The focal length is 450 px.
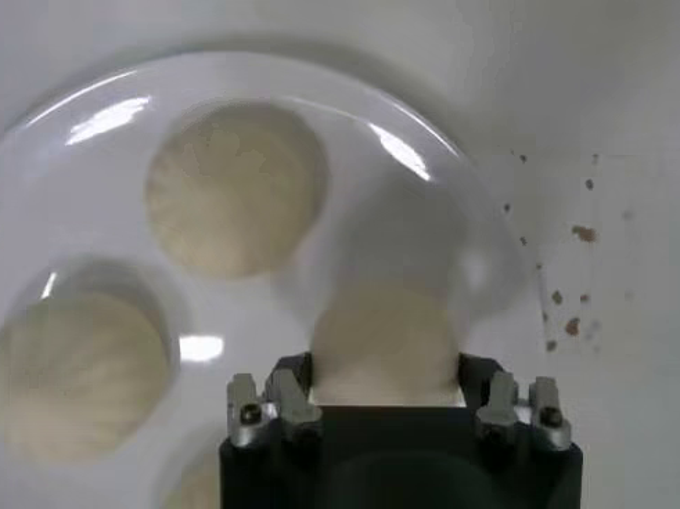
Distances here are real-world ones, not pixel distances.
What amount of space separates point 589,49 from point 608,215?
0.105m

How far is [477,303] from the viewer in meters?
0.266

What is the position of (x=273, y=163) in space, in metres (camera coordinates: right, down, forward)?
(-0.035, -0.048, 0.244)

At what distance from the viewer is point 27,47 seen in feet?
0.836

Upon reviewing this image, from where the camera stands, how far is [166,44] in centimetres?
25.9

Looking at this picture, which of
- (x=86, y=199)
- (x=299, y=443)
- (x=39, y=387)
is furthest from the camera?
(x=86, y=199)

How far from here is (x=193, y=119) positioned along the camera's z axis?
0.245 m

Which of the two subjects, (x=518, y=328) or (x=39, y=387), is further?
(x=518, y=328)

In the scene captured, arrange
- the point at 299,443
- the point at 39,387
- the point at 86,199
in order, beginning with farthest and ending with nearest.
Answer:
the point at 86,199, the point at 39,387, the point at 299,443

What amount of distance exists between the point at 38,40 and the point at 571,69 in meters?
0.310

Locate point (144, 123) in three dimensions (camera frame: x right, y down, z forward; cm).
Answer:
(-10.3, -6.9, 24.5)

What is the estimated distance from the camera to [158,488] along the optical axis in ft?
0.841

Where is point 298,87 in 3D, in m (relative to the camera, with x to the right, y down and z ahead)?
(-0.022, -0.090, 0.245)

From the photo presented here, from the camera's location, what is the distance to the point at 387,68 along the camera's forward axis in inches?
10.53

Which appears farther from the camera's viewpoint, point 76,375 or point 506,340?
point 506,340

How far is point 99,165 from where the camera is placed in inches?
9.71

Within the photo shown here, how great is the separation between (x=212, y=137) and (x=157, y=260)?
75 millimetres

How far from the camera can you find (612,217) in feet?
0.912

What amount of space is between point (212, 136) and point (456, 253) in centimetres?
15.0

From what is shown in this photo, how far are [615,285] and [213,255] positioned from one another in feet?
0.806

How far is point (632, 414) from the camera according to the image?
28.1 cm

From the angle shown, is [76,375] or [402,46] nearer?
[76,375]

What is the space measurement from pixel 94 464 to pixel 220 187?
0.168m
